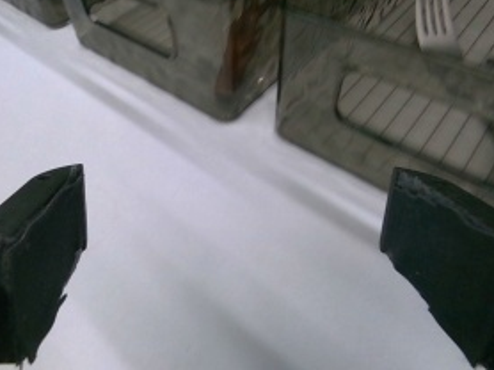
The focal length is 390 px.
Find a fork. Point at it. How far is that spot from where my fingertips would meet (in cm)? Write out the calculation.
Where the fingertips would meet: at (225, 186), depth ≈ 11.2 cm
Fork: at (434, 27), depth ≈ 25.9 cm
Forward = object depth − fingertip depth = 25.9 − 11.2 = 14.7 cm
Right of the fingertips ≈ 15.4 cm
Down from the fingertips ≈ -9.6 cm
Straight-line distance = √(forward² + right² + down²) = √(14.7² + 15.4² + (-9.6)²) = 23.4 cm
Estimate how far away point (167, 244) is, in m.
0.178
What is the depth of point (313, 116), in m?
0.182
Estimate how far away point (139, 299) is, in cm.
16.3
